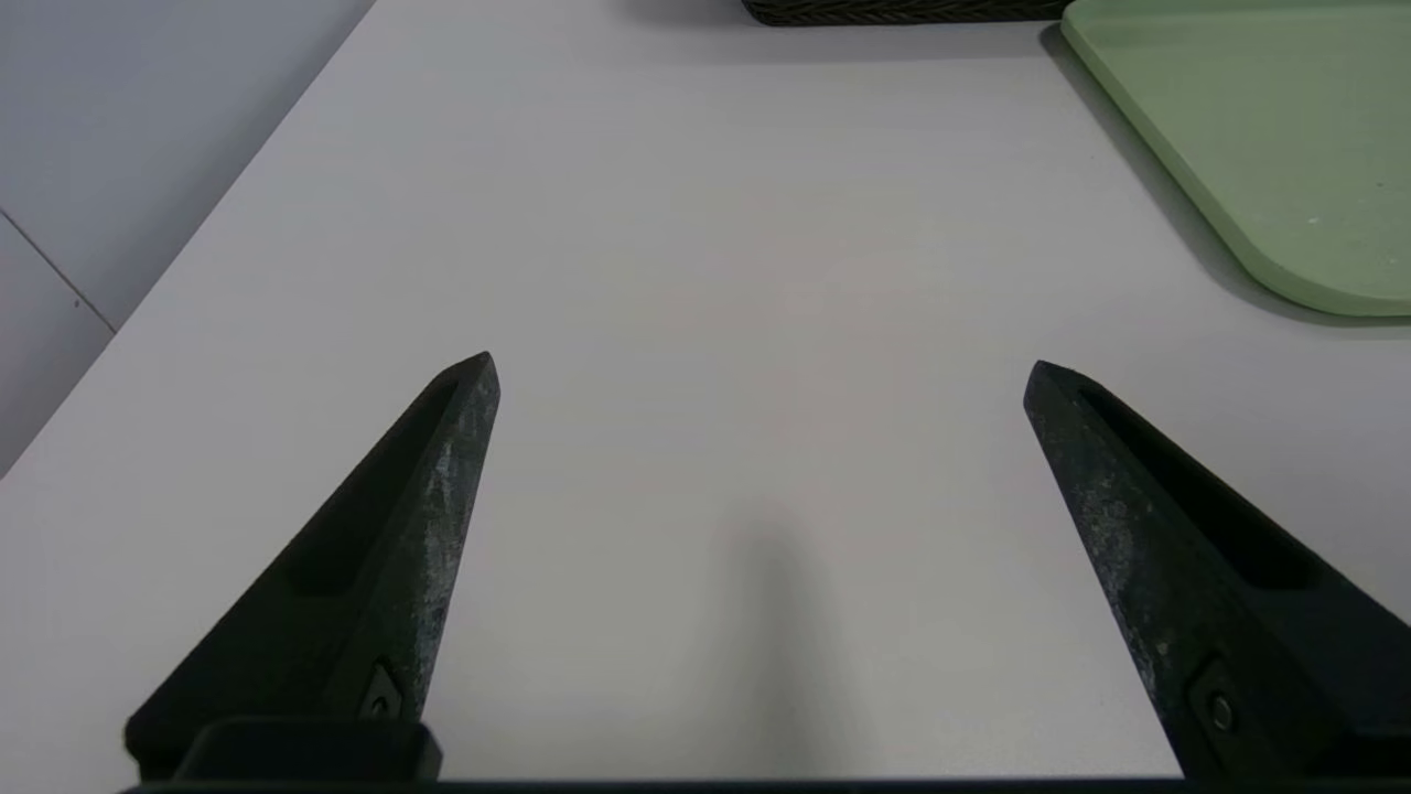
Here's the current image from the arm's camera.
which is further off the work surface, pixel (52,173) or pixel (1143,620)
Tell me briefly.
Pixel (1143,620) is higher.
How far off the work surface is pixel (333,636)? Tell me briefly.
It's 4.3 inches up.
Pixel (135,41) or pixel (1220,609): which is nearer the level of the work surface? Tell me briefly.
Pixel (135,41) is lower.
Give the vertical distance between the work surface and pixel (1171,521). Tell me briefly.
It's 4.0 inches up.
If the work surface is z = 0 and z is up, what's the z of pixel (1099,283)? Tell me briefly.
Its height is 0.0 inches.
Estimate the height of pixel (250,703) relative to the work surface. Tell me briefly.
Its height is 4.4 inches.
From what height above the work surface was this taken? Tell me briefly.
It's 6.9 inches up.
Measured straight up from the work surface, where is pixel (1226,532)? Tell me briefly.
Its height is 4.0 inches.
